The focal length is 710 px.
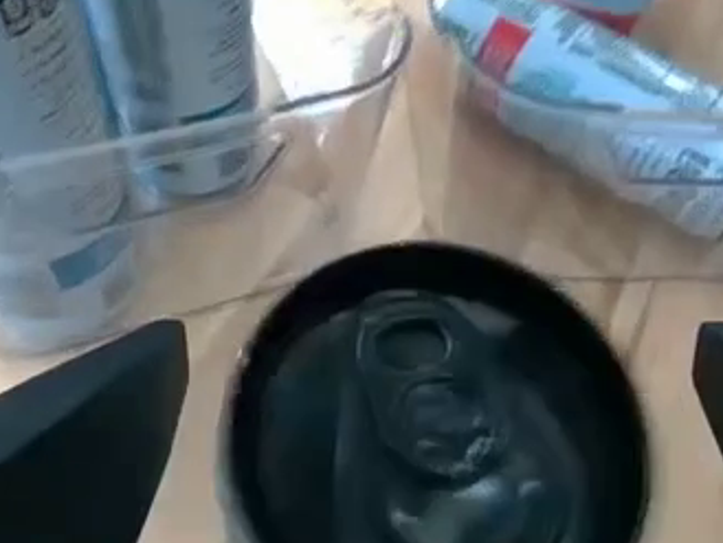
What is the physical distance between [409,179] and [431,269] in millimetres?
129

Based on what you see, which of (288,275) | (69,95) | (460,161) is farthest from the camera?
(460,161)

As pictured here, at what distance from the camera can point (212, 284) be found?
11.11 inches

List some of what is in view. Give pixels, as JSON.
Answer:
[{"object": "upright soda can", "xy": [431, 423]}]

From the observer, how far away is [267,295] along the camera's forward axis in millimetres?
282

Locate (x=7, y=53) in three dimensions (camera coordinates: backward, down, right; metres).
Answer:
(-0.161, -0.050, -0.080)

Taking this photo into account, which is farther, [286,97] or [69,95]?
[286,97]

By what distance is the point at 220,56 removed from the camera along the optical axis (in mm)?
245

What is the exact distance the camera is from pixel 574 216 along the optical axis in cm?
31.8

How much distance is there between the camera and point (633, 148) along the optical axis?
0.28 meters

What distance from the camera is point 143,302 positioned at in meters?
0.28

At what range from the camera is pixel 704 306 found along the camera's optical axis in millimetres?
295

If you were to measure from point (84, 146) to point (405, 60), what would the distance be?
0.690 ft

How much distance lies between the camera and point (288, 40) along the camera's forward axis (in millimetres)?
370

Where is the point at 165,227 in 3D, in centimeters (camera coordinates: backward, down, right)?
(-29.6, -1.8, -8.0)

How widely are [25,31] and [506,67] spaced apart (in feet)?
0.64

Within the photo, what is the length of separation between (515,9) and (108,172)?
18.6 cm

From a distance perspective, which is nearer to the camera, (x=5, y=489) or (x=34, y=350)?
(x=5, y=489)
